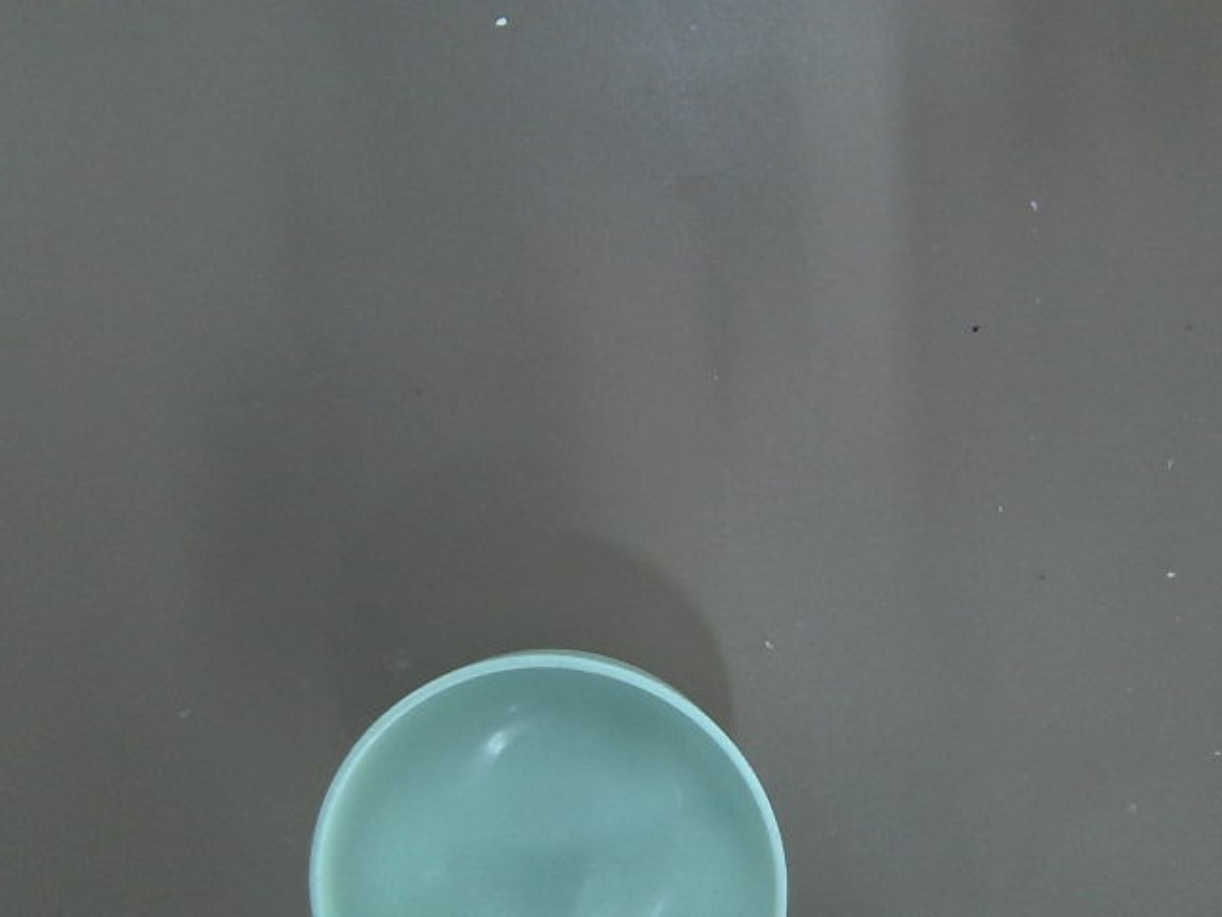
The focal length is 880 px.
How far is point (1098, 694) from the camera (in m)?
0.29
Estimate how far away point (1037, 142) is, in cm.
28.2
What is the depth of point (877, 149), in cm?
28.4
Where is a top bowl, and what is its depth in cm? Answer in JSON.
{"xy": [541, 784], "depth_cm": 29.9}
